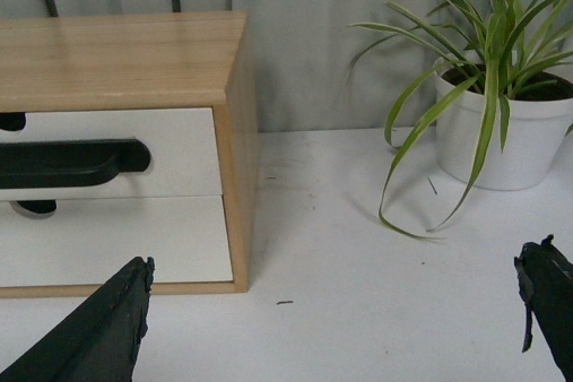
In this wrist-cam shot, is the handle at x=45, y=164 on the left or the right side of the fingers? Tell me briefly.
It's left for the handle at x=45, y=164.
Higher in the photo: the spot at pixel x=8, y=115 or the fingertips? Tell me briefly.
The spot at pixel x=8, y=115 is higher in the photo.
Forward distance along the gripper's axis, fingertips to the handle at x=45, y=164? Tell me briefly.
The handle at x=45, y=164 is 20 centimetres ahead.
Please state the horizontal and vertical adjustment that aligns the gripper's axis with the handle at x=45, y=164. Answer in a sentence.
It's 18 centimetres to the left and 10 centimetres down in the gripper's frame.
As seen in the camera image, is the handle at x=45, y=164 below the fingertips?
No.
